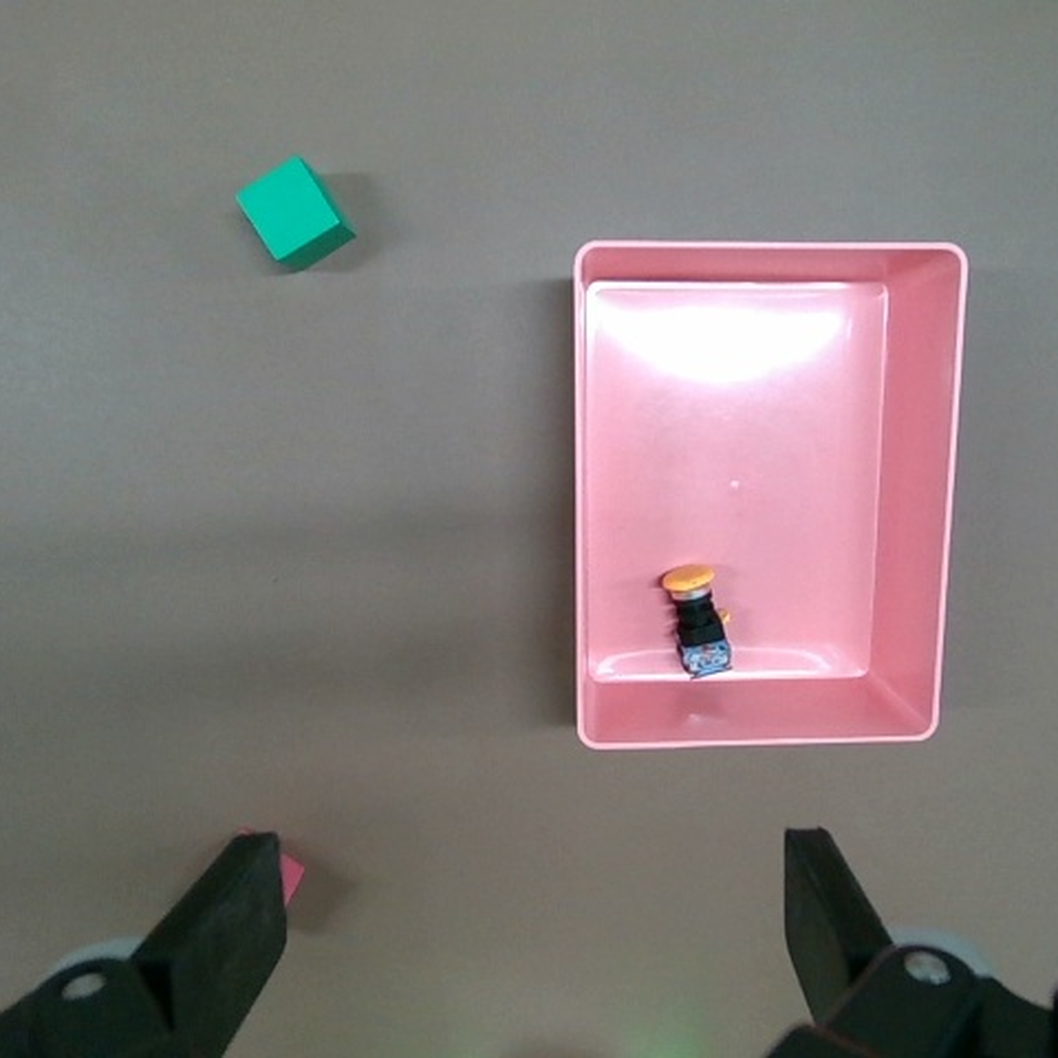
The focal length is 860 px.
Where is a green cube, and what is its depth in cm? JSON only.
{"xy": [289, 208], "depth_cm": 54.6}
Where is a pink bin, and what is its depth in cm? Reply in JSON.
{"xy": [770, 384], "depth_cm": 62.1}
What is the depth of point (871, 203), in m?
0.601
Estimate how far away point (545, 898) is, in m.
0.688
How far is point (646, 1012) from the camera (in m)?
0.709
